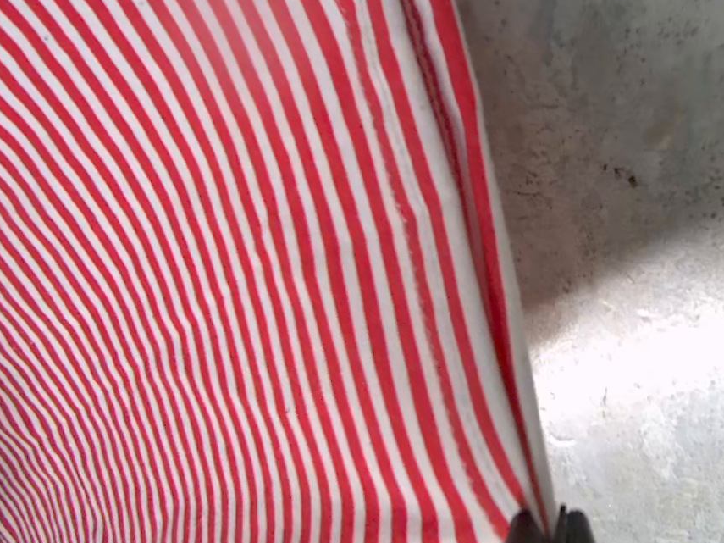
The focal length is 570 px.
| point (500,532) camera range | 0.146 meters |
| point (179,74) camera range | 0.173 meters |
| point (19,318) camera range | 0.273 meters |
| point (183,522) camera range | 0.257 meters |
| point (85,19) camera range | 0.184 meters |
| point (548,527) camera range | 0.094 meters |
